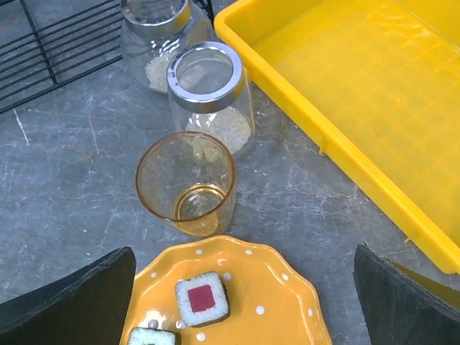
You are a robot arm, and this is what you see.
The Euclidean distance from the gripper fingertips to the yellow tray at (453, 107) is 38.1 centimeters.
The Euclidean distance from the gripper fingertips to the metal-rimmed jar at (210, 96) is 20.9 centimeters.
